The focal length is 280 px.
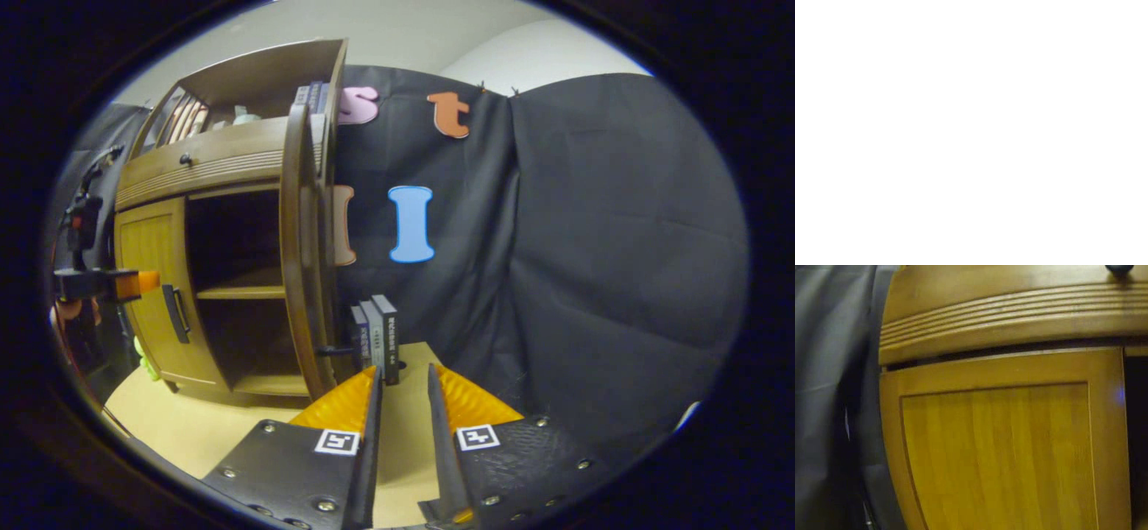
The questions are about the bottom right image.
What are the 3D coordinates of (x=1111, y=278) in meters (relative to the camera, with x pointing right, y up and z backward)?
(0.106, 0.121, -0.201)

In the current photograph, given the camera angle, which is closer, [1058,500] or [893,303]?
[1058,500]

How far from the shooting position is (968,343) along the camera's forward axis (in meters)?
0.261

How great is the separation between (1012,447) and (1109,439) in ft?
0.284

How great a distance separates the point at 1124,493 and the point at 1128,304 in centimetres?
18.9

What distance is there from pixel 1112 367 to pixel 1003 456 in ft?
0.437

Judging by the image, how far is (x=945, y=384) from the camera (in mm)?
273

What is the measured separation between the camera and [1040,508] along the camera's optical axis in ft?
0.783

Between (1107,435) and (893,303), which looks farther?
(893,303)

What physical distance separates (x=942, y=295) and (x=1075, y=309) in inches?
5.57

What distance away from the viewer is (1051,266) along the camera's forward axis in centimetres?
22.7

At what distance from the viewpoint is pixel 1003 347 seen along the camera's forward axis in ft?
0.822

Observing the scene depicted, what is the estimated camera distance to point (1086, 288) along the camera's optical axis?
0.211m

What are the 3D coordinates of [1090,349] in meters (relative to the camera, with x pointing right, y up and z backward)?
(0.094, 0.046, -0.209)

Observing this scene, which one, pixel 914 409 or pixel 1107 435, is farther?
pixel 914 409

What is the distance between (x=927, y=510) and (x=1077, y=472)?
186 mm

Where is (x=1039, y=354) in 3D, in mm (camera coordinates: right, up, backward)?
(56, 41, -229)

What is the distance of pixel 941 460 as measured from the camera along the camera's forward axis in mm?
284

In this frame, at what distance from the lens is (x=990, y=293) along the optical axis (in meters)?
0.254

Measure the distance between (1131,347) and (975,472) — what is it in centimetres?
19.4

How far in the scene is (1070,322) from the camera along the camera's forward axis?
217 mm
